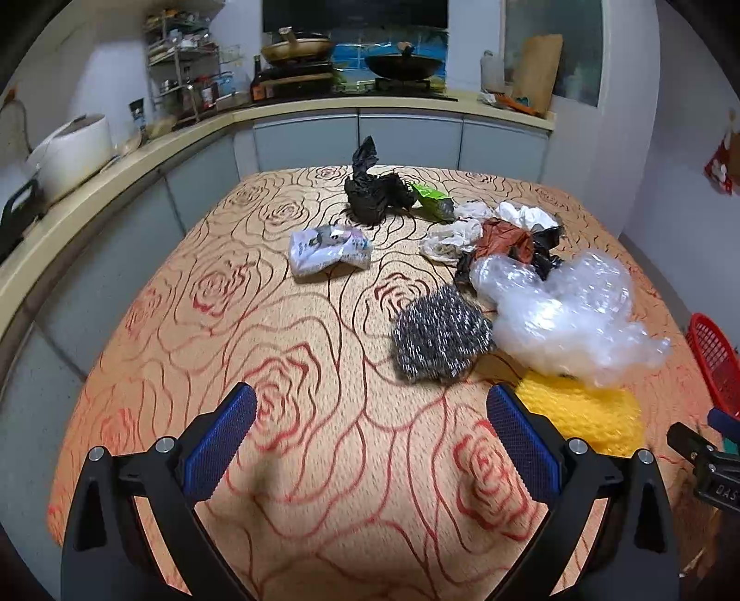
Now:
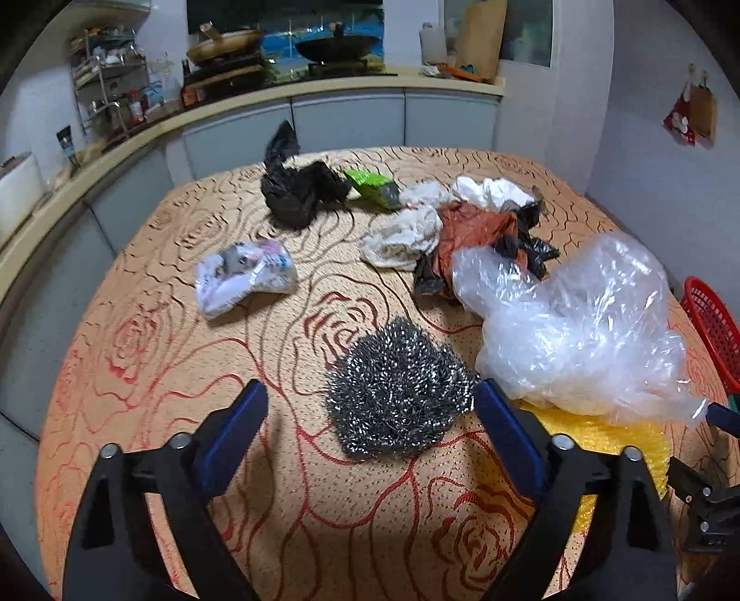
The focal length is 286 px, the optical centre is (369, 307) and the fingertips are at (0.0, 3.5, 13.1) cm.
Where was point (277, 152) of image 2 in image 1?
[362, 160]
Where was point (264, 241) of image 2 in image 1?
[348, 227]
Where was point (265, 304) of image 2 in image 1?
[344, 273]
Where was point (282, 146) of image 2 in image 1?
[365, 156]
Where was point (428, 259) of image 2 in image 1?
[468, 258]
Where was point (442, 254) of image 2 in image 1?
[477, 256]
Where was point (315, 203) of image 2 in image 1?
[386, 206]
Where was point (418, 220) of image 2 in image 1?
[467, 229]
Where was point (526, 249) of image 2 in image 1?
[539, 259]
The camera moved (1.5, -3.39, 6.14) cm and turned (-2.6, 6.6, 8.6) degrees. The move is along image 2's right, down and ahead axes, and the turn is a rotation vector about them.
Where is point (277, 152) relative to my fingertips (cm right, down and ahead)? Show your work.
Match in image 1: (362, 160)
Lens distortion: too large to triangulate
Depth by eye ≈ 21.2 cm
Right of the camera ≈ -8.0 cm
Down from the camera ≈ -13.5 cm
From the fingertips = (right, down, depth) - fingertips = (-8.0, -13.5, 21.2) - (0.0, 3.5, 13.1) = (-8.0, -17.0, 8.1) cm
Between the fingers? no
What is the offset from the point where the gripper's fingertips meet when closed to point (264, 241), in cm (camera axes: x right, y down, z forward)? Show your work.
Match in image 1: (348, 227)
Lens distortion: too large to triangulate
Depth by eye ≈ 18.8 cm
Right of the camera ≈ -7.4 cm
Down from the camera ≈ -4.7 cm
From the fingertips = (right, down, depth) - fingertips = (-7.4, -4.7, 18.8) - (0.0, 3.5, 13.1) = (-7.4, -8.2, 5.7) cm
Between the fingers? no
